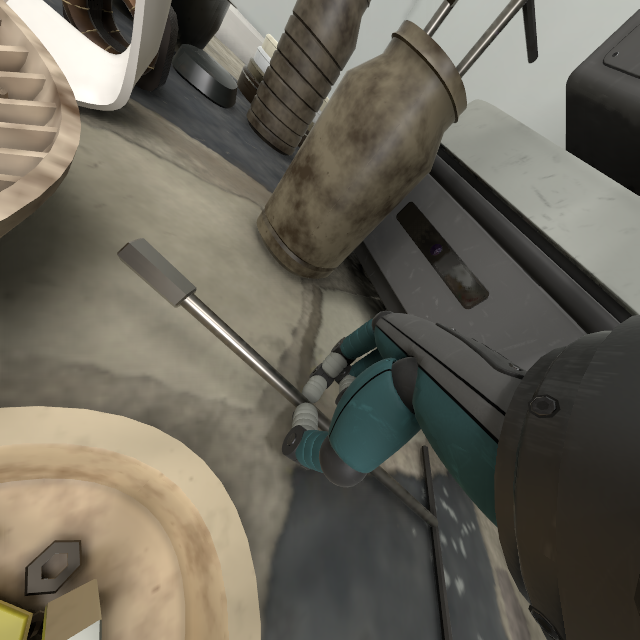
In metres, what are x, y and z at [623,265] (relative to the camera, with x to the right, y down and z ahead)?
(0.213, -0.038, 0.169)

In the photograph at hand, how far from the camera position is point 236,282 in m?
0.203

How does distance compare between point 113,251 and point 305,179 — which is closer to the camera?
point 113,251

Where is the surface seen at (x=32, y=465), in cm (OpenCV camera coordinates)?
(-8.9, 4.5, 7.5)

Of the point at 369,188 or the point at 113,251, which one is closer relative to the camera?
the point at 113,251

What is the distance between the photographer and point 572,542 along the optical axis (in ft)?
0.092

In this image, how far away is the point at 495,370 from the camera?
5.9 centimetres

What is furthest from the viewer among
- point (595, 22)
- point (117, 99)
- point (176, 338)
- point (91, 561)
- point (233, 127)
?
point (595, 22)

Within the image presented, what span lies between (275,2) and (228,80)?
760 mm

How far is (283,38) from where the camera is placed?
0.405 m

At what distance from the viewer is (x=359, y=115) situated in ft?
0.588

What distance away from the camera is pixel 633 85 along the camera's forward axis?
209mm

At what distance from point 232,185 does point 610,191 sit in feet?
1.188

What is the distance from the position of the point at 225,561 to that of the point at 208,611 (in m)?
0.015

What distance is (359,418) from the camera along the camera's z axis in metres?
0.076

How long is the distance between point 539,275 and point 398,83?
17.7 cm

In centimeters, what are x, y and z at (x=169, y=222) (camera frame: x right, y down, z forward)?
(-12.1, -7.8, 19.3)

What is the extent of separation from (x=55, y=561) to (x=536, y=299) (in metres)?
0.292

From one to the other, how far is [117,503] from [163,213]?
194 millimetres

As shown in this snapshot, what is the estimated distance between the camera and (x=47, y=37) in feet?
0.621

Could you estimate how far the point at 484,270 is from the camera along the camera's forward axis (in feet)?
0.707

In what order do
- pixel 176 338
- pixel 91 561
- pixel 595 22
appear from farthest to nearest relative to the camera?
pixel 595 22 → pixel 176 338 → pixel 91 561

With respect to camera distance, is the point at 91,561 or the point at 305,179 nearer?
the point at 91,561
